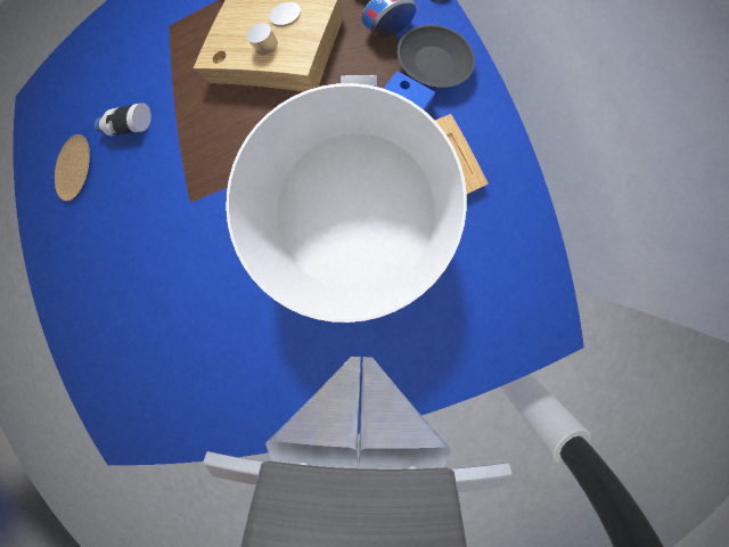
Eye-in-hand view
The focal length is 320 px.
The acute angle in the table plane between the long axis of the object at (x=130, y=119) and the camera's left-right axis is 6 degrees.
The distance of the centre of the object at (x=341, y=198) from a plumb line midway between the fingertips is 10.2 cm.
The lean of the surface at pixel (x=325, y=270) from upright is 90 degrees.
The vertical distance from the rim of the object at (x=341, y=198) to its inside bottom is 15.8 cm.
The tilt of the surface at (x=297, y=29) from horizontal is 1 degree.
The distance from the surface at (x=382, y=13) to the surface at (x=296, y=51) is 13.4 cm.
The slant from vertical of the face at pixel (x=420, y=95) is 90 degrees.
